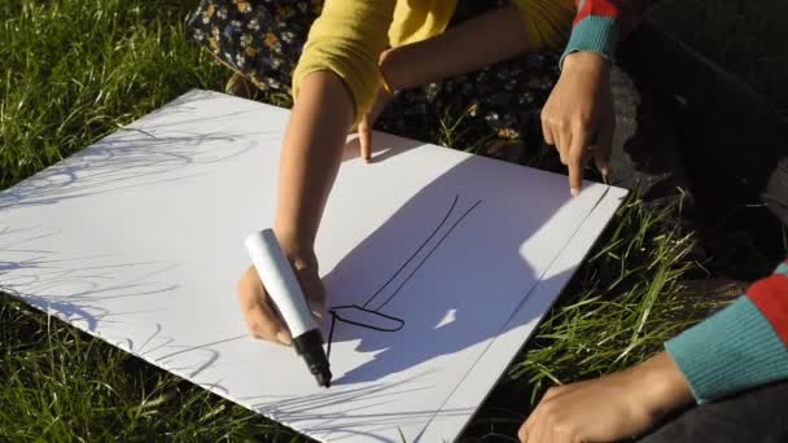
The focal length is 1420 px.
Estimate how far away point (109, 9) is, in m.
1.674
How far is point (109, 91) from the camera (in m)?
1.543
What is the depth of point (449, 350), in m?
1.139
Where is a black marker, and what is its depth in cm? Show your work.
Position in the image: (289, 301)
Edge pixels: (257, 232), (328, 386)
Size in pixels = √((328 − 257)² + (386 − 232)²) = 170 px
True size ≈ 13.5 cm
Distance from the camera = focal length × true size / size in pixels = 1420 × 13.5 / 170 = 112.8 cm
